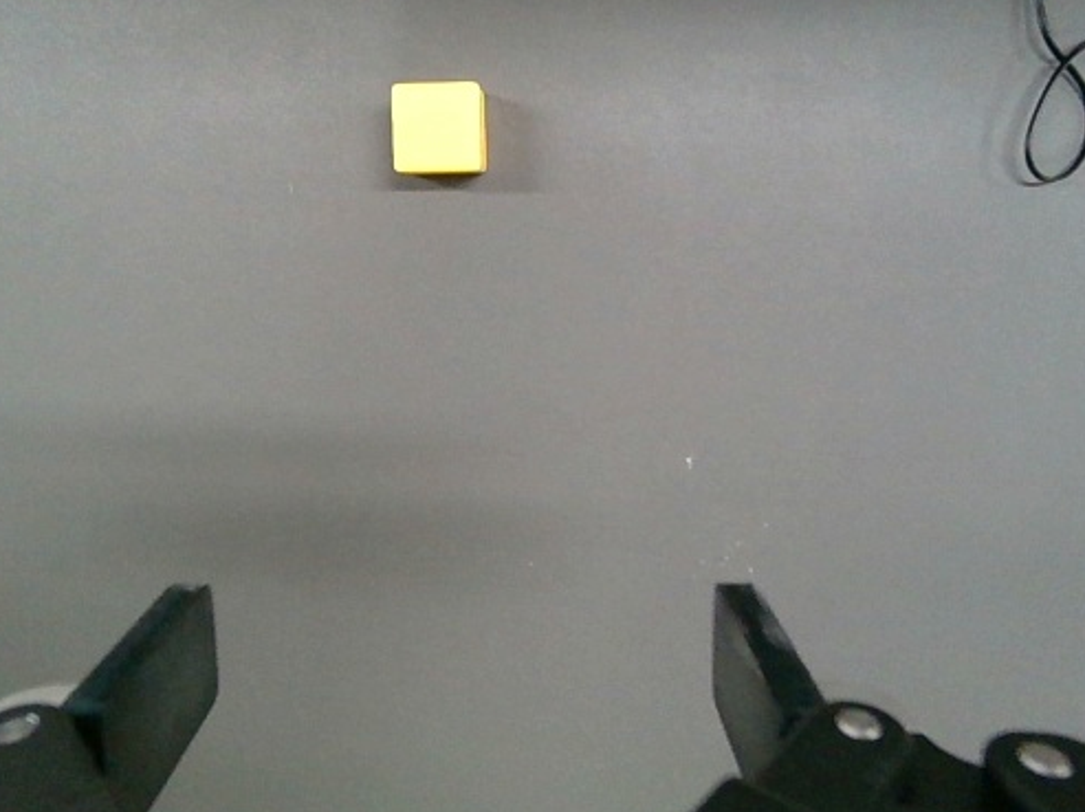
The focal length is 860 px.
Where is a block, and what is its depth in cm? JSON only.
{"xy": [441, 117], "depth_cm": 48.1}
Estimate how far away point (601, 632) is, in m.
0.574
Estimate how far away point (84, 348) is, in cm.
56.4
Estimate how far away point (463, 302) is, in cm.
54.8
